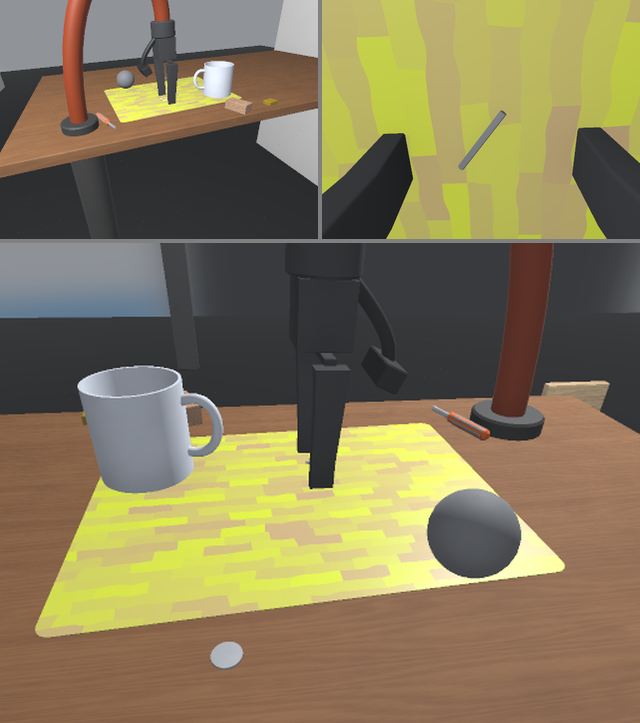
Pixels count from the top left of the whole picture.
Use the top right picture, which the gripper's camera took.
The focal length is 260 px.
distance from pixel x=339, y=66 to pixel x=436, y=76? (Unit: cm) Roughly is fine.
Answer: 4 centimeters
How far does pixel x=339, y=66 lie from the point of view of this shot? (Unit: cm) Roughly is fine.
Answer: 9 centimeters
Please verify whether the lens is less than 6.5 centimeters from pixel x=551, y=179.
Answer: no
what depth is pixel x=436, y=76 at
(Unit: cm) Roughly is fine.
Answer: 10 centimeters
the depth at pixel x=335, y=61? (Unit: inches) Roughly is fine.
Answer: 4 inches
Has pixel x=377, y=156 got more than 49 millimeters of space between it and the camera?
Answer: yes
